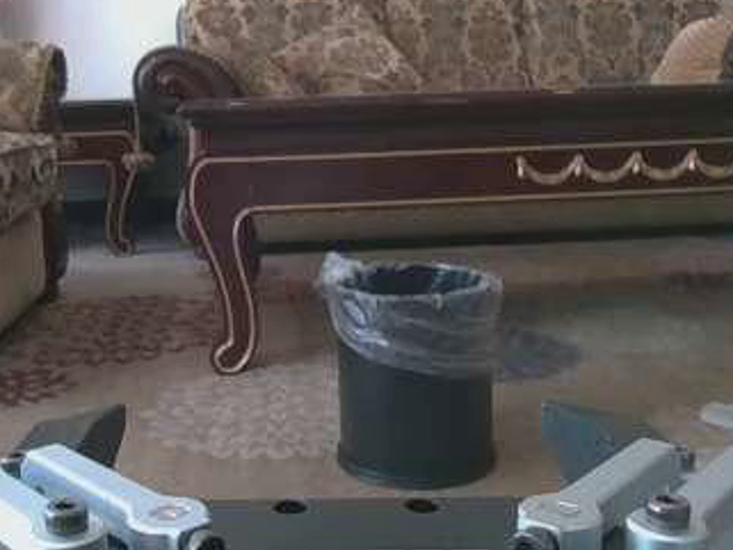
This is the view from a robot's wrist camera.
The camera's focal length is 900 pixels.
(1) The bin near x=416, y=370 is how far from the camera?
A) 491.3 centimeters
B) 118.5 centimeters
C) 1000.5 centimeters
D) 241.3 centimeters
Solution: B) 118.5 centimeters
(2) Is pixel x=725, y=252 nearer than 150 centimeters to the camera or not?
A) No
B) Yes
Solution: A) No
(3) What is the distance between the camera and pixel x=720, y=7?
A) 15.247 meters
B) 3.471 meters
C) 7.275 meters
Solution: B) 3.471 meters
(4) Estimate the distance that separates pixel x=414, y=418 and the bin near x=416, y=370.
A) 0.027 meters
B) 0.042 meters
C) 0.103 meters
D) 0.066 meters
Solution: D) 0.066 meters
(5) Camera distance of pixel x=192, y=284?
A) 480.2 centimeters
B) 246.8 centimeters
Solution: B) 246.8 centimeters
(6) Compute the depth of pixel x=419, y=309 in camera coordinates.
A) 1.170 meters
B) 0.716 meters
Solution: A) 1.170 meters
